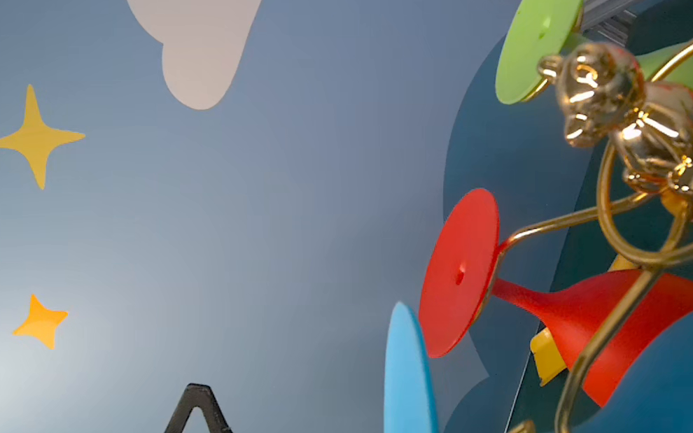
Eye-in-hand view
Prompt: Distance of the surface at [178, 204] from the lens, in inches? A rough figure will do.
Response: 26

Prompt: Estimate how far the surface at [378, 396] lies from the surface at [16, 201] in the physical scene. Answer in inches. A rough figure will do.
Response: 20

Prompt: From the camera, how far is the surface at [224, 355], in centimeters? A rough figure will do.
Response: 68

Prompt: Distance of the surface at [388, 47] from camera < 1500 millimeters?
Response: Yes.

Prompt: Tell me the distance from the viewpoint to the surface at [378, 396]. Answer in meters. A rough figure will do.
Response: 0.71

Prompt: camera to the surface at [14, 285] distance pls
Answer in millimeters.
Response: 653

